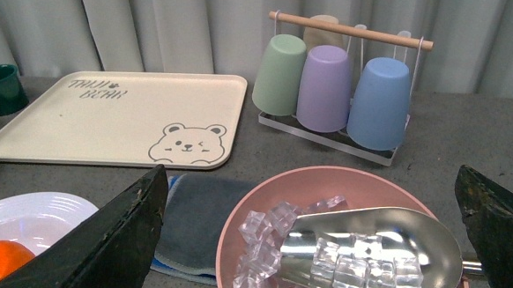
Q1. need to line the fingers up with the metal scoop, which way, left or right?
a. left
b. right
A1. b. right

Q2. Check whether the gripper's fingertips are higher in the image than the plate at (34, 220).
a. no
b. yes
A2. b. yes

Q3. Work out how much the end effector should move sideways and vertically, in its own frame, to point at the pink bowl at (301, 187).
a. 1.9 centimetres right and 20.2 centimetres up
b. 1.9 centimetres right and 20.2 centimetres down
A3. b. 1.9 centimetres right and 20.2 centimetres down

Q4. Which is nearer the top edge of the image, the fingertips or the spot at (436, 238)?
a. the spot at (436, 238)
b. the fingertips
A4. b. the fingertips

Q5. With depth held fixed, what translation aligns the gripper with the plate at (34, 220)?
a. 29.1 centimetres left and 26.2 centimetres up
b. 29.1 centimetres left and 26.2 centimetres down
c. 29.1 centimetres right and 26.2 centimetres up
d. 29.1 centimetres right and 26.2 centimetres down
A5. b. 29.1 centimetres left and 26.2 centimetres down

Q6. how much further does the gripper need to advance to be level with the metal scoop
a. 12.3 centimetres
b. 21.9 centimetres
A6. a. 12.3 centimetres

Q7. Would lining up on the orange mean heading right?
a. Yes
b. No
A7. b. No

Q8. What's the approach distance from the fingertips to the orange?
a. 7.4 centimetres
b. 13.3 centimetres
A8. b. 13.3 centimetres

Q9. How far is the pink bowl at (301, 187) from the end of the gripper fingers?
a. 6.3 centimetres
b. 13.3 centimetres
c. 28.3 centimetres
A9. c. 28.3 centimetres

